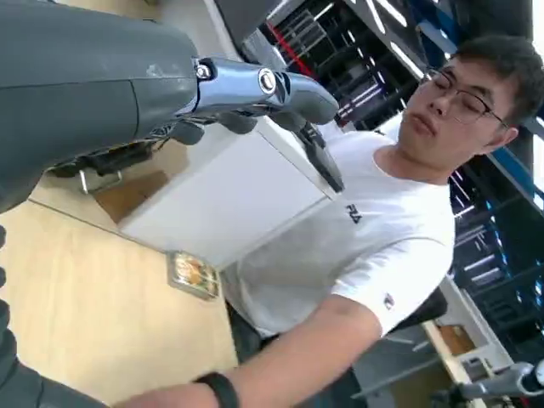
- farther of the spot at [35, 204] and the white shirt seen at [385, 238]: the white shirt seen at [385, 238]
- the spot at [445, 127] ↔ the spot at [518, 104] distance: 9.8cm
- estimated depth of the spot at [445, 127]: 60.0cm
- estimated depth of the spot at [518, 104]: 57.0cm
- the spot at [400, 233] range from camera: 62.1cm
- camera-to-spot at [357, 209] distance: 65.5cm
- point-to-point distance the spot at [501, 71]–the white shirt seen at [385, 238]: 29.5cm
